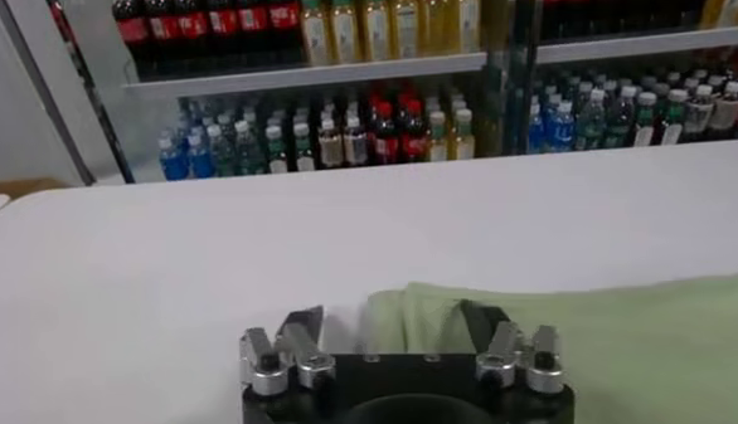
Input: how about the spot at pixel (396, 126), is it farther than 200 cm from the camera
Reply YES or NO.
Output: NO
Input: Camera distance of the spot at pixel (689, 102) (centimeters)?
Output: 107.5 cm
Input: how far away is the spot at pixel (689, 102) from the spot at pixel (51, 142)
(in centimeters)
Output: 233.4 cm
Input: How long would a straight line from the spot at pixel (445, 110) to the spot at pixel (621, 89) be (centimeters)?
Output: 47.7 cm
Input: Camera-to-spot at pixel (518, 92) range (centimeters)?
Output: 95.4 cm
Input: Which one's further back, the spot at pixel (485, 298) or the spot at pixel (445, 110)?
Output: the spot at pixel (445, 110)
